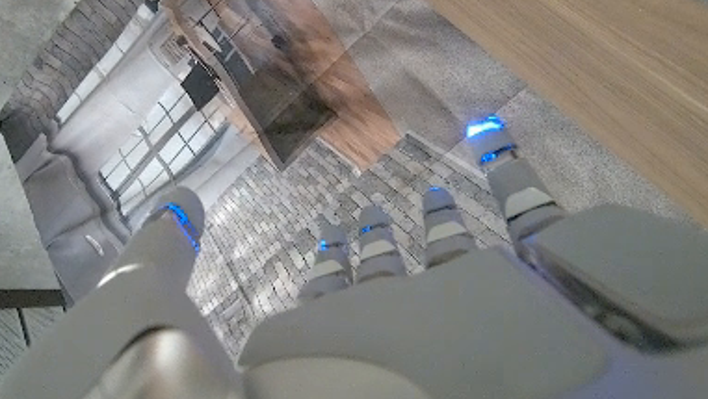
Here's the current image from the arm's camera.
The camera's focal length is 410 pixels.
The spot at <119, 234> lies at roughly 71.7cm from the camera.
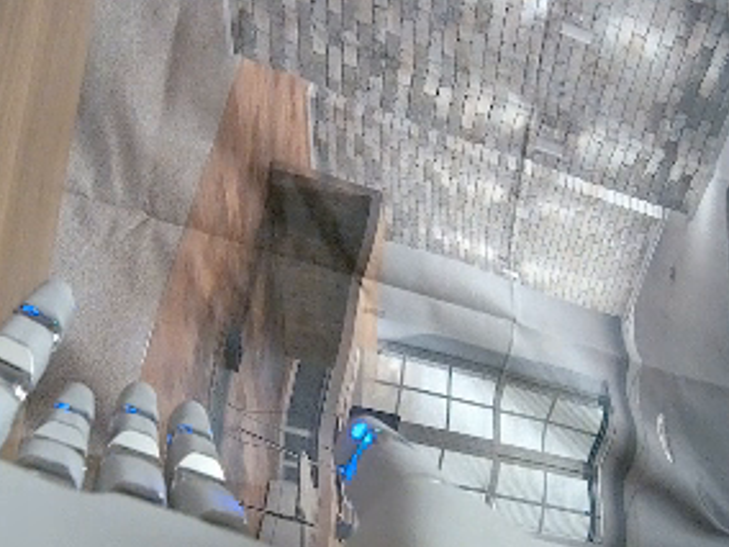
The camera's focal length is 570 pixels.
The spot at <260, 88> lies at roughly 59.0cm from the camera.
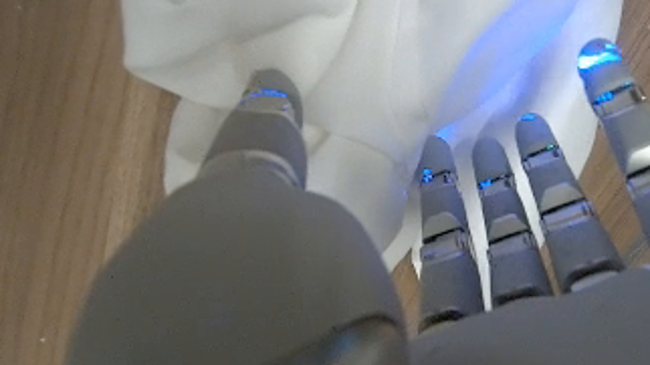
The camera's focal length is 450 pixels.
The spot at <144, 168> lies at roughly 23.0cm from the camera.
